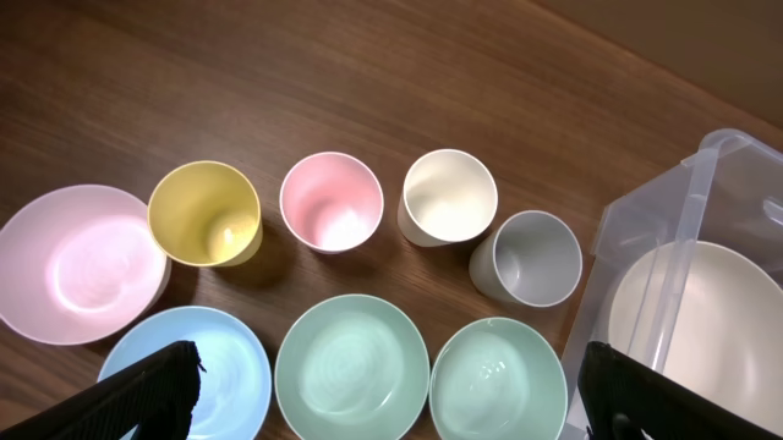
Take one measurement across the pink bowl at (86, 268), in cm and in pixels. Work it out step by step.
Actual size: about 12.7 cm
Edges: (85, 185), (85, 342)
Apparent size = 342 - 185 = 157 px
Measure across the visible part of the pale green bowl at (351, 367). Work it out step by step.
Actual size: about 12.1 cm
Edges: (275, 367), (428, 367)
Apparent size = 428 - 275 = 153 px
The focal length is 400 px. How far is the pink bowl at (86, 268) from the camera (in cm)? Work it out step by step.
Depth = focal length * actual size / apparent size = 400 * 12.7 / 157 = 32.4 cm
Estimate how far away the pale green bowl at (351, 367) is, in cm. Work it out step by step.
Depth = focal length * actual size / apparent size = 400 * 12.1 / 153 = 31.6 cm
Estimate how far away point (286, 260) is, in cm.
36.2
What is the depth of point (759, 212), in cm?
35.3
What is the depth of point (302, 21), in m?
0.425
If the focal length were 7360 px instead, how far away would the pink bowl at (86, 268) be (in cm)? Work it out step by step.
Depth = focal length * actual size / apparent size = 7360 * 12.7 / 157 = 595.4 cm
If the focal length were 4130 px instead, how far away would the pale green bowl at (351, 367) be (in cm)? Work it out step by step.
Depth = focal length * actual size / apparent size = 4130 * 12.1 / 153 = 326.6 cm
